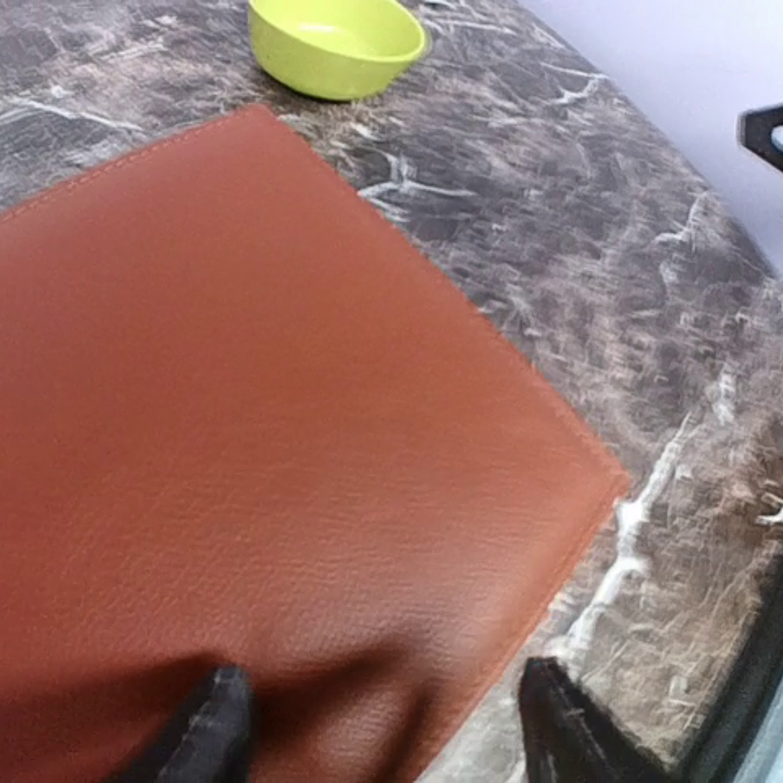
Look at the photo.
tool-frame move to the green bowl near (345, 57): 19mm left, then 144mm up, then 249mm forward.
